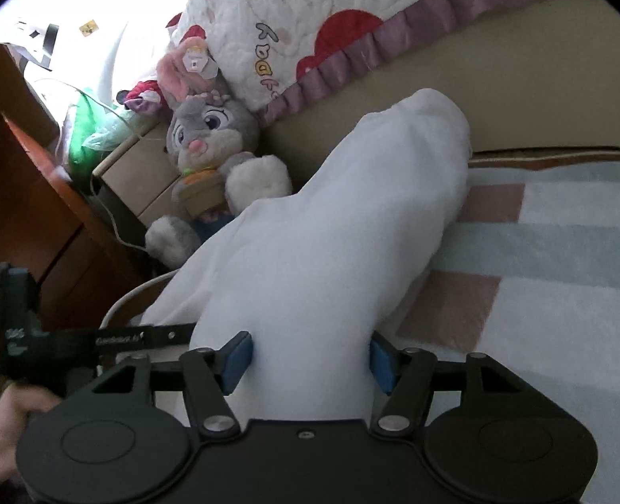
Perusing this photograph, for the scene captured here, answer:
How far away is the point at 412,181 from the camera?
0.508 feet

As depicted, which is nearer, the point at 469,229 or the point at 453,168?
the point at 453,168

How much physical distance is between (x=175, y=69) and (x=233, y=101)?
189mm

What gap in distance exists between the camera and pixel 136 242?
0.643 meters

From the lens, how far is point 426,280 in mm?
213

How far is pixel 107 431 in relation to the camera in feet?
0.139

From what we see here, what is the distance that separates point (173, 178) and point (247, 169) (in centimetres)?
31.0

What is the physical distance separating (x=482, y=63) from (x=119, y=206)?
0.790 metres

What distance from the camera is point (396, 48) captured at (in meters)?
0.291

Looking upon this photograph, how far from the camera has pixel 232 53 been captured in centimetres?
48.2

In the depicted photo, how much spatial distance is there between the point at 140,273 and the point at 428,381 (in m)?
0.569

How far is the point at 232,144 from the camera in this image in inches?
22.38

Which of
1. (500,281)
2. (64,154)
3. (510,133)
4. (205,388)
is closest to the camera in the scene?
(205,388)

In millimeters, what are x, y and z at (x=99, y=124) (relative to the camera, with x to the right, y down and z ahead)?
(-548, -343, 572)

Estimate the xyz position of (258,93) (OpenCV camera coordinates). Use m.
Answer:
(-0.103, -0.322, 0.529)

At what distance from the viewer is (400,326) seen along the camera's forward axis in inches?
7.72

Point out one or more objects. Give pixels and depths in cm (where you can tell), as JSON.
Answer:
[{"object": "beige box", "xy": [143, 174], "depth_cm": 64.5}, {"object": "wooden cabinet", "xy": [39, 217]}, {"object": "grey plush rabbit", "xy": [214, 154], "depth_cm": 55.1}, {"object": "checked rug", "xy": [549, 253], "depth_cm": 15.3}]

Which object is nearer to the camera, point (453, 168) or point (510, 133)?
point (453, 168)
